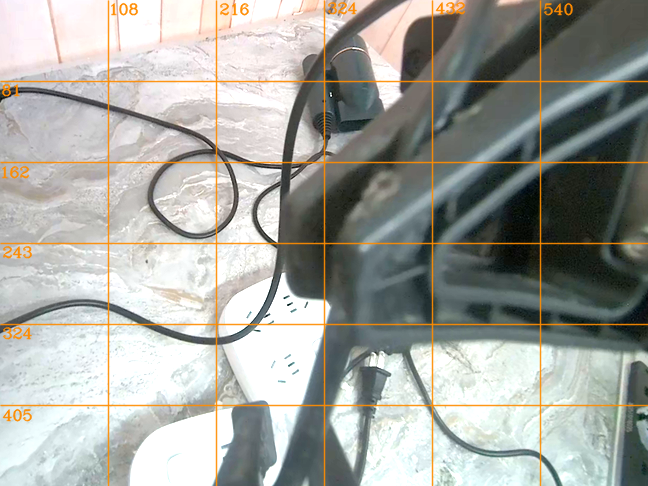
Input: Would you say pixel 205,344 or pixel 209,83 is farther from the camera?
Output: pixel 209,83
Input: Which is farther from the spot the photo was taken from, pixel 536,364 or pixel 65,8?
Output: pixel 536,364
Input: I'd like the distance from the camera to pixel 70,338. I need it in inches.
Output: 9.7
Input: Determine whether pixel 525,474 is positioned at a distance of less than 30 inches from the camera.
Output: yes
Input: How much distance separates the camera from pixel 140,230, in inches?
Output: 12.2
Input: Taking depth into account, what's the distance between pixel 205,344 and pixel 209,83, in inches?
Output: 12.8
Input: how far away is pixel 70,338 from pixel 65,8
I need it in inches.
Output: 13.0
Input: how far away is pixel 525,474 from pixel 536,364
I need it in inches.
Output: 4.8
